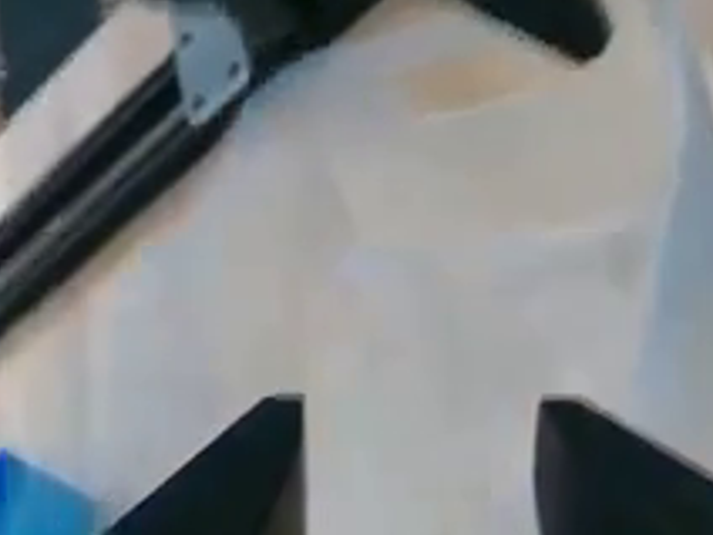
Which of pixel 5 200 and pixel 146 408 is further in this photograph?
pixel 5 200

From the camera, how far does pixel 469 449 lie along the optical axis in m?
0.457

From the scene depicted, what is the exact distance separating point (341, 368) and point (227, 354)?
86 mm

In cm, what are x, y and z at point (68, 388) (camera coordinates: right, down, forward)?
(-17.9, 7.5, 67.6)

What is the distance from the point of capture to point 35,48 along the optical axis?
2.417m

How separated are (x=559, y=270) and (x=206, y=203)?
25.2 centimetres

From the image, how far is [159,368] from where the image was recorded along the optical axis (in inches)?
24.36

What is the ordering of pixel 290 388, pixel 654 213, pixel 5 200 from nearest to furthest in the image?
pixel 654 213 < pixel 290 388 < pixel 5 200

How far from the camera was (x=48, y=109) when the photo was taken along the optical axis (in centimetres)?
79.0

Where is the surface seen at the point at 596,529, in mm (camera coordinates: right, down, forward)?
(20, 22, 92)

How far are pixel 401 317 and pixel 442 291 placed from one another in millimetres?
25

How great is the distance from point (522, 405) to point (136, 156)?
33.3 centimetres

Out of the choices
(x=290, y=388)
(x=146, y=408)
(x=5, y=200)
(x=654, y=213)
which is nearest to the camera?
(x=654, y=213)

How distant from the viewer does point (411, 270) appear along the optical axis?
1.666 ft

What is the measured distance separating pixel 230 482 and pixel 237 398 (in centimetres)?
48.9

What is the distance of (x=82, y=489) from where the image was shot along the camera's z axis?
63.4 cm

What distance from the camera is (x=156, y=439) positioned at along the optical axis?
603 mm

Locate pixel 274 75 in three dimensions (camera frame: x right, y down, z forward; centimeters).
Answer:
(-4.8, -11.0, 62.3)

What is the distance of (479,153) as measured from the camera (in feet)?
1.639

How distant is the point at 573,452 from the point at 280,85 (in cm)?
53.5

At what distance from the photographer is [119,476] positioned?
2.020ft

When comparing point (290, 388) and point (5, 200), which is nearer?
point (290, 388)
